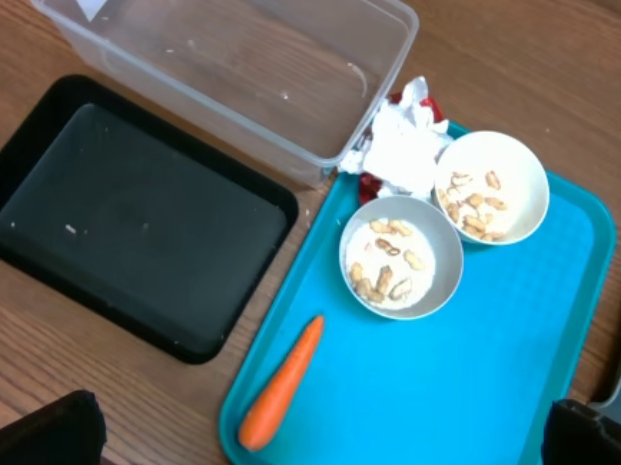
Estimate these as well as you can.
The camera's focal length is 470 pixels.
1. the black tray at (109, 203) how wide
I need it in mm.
Looks like 193 mm.
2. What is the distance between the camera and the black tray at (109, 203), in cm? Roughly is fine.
Looks like 46 cm.
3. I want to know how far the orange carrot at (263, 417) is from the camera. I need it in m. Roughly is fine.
About 0.42 m.
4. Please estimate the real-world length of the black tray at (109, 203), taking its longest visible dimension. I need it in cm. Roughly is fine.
Around 27 cm long.
